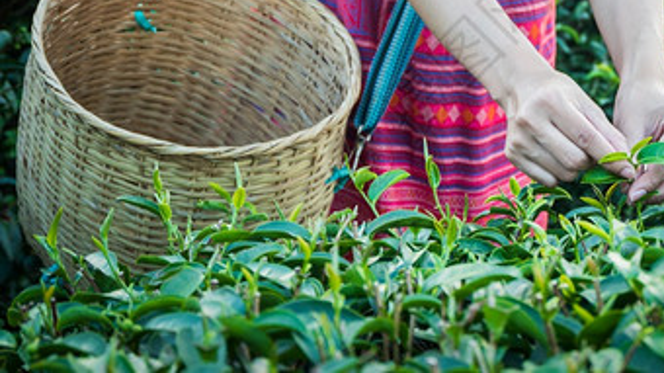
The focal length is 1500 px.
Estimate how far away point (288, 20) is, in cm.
170.4
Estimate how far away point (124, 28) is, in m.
1.752
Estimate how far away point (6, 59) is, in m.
2.052
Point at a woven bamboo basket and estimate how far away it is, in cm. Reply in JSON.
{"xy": [178, 94], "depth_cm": 183.6}
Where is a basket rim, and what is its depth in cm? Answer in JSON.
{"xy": [174, 145], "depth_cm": 144.2}
